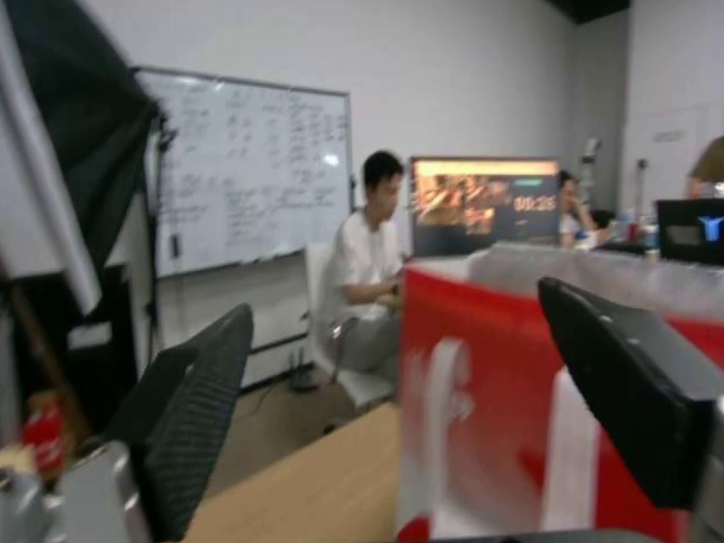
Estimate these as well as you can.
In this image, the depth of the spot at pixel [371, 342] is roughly 1.8 metres.
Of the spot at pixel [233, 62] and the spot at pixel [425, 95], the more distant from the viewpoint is the spot at pixel [425, 95].
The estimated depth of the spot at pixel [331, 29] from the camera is 2.7 metres.
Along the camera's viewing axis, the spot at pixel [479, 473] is 0.3 metres out.
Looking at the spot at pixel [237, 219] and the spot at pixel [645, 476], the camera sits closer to the spot at pixel [645, 476].
